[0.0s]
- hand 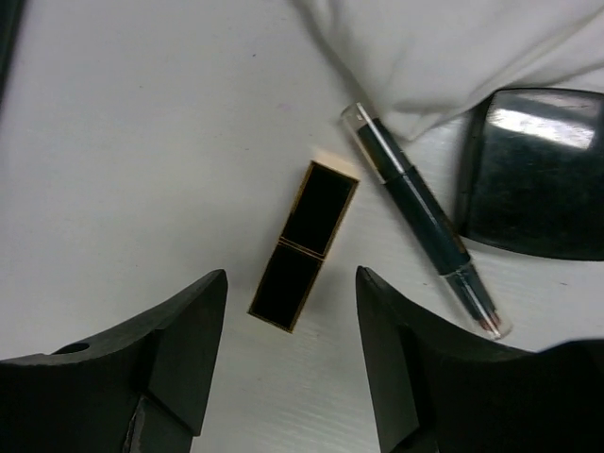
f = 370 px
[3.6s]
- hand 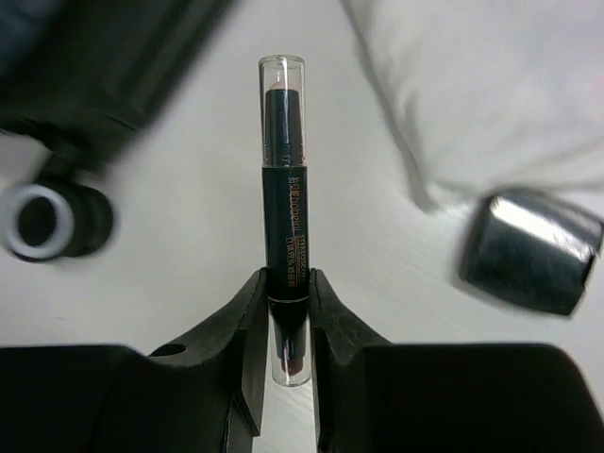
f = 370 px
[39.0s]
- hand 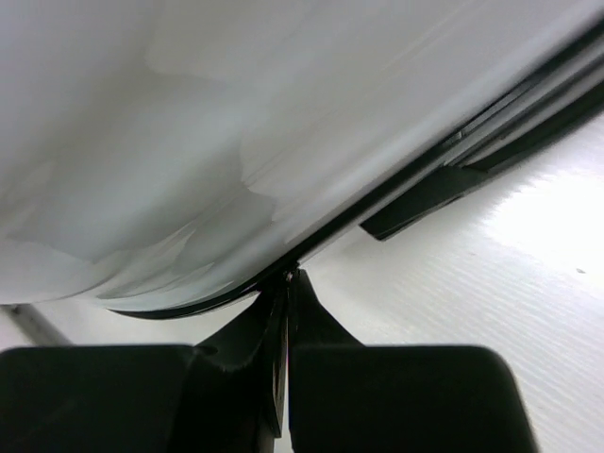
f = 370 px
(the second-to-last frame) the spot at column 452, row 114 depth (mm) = 224
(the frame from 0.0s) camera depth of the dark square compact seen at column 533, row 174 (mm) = 147
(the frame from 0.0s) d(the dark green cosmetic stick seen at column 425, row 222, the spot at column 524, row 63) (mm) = 74
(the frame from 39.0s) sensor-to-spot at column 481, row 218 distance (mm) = 227
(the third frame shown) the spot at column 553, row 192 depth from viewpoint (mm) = 217
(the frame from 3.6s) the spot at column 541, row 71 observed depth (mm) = 221
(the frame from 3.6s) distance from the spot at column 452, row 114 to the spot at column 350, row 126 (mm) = 65
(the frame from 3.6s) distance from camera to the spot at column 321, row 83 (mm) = 256
